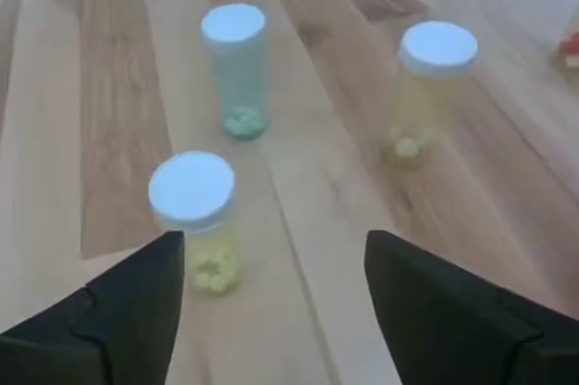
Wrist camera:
> What's the bottle @ 193,180's width?
0.020 m
> Say the depth of the bottle @ 193,180.
0.138 m
